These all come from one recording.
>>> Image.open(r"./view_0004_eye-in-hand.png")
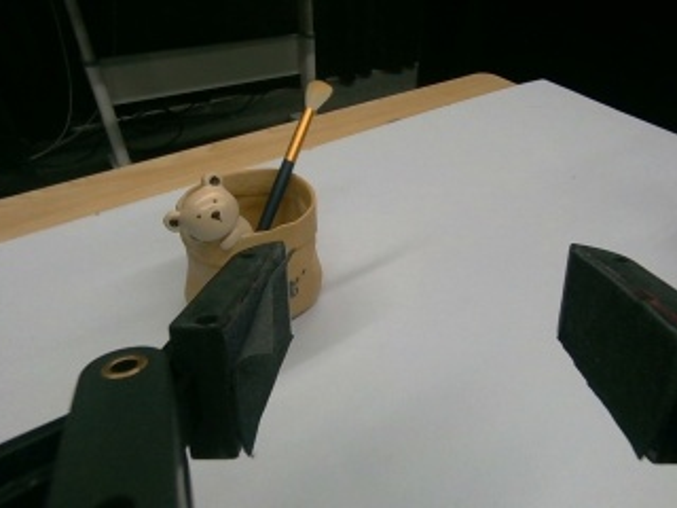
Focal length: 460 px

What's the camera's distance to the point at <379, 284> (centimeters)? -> ~33 cm.
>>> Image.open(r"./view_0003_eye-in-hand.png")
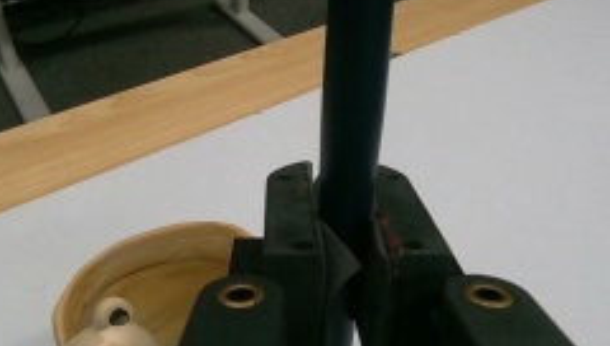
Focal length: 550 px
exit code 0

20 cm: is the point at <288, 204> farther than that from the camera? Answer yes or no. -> No.
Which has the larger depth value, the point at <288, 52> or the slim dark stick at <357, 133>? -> The point at <288, 52>.
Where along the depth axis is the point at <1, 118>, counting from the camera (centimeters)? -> ~145 cm.
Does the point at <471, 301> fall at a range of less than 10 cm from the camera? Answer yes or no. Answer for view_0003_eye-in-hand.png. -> Yes.
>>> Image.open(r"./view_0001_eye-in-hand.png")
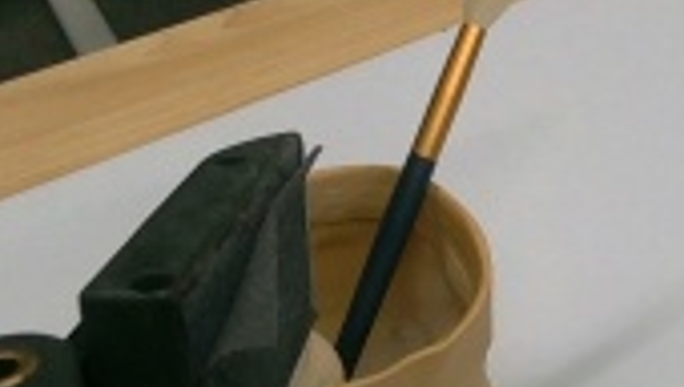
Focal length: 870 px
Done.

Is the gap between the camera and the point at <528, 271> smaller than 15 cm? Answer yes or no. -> No.
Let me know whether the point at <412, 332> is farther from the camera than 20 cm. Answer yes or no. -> Yes.
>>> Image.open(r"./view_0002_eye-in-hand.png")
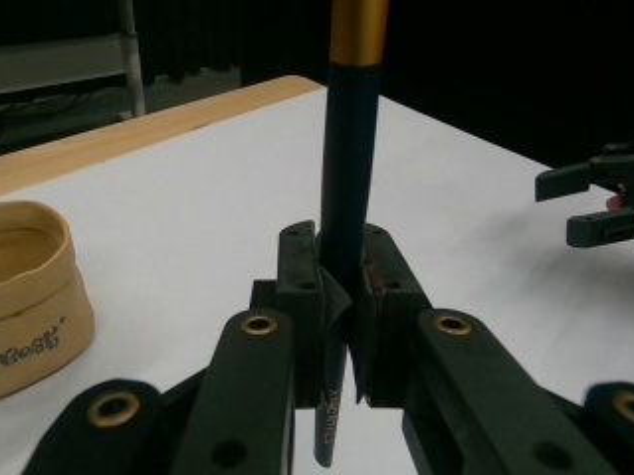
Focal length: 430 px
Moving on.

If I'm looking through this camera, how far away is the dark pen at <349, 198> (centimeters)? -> ~9 cm.
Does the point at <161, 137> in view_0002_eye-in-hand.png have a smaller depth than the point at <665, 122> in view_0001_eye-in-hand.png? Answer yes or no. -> No.
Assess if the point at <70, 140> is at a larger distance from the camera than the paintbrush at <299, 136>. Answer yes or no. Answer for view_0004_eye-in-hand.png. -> Yes.
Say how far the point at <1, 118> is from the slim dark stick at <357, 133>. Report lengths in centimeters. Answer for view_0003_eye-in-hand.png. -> ~160 cm.
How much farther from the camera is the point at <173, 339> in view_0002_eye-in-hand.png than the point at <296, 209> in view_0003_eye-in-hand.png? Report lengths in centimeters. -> 17 cm.
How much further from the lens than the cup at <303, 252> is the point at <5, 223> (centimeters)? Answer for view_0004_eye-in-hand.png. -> ~14 cm.
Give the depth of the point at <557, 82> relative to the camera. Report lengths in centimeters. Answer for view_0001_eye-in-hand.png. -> ~37 cm.
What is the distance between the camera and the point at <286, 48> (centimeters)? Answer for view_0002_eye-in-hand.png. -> ~131 cm.
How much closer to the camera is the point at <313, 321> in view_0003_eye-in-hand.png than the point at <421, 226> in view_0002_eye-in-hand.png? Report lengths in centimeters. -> 32 cm.
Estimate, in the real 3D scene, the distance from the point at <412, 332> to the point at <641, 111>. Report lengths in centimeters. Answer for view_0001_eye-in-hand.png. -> ~16 cm.
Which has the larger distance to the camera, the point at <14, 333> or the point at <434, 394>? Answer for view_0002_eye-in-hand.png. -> The point at <14, 333>.
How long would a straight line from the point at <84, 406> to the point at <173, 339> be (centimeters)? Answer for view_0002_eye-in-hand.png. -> ~22 cm.
